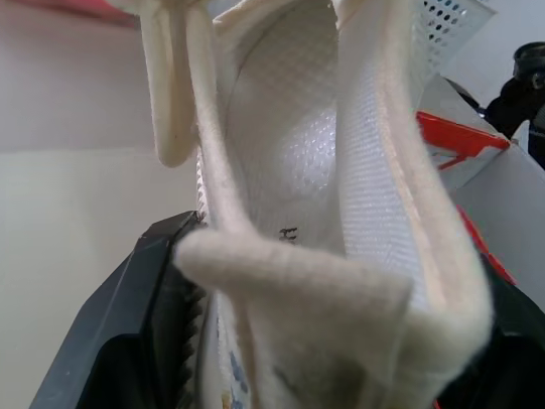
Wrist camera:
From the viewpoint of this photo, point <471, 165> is 36 centimeters away.
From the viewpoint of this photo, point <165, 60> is 8 centimeters away.
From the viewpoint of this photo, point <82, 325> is 6 centimeters away.
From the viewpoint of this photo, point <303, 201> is 10 centimeters away.
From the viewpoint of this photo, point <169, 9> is 7 centimeters away.
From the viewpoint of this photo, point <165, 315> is 7 centimeters away.
